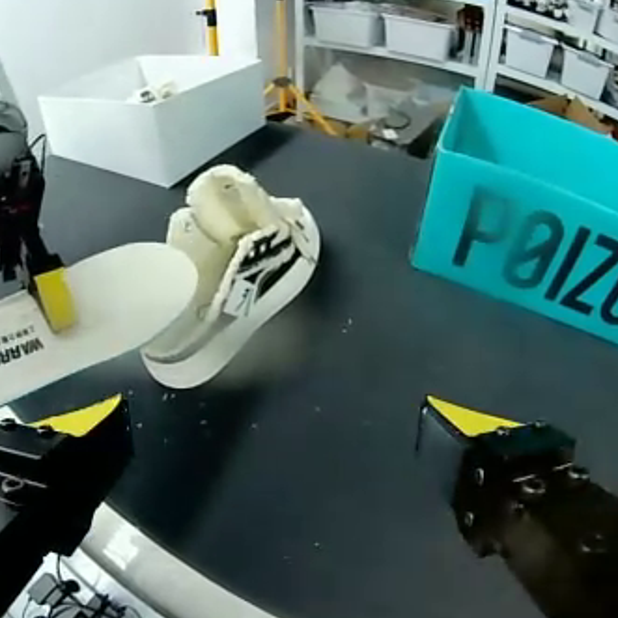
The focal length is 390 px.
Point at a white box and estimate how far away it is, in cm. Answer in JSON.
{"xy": [99, 124], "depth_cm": 58.8}
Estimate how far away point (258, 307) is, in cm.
37.1
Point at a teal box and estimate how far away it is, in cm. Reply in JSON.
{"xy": [547, 217], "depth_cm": 31.9}
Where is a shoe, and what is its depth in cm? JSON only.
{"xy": [252, 243], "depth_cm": 33.1}
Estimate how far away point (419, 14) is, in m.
1.91
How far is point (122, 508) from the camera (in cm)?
25.3
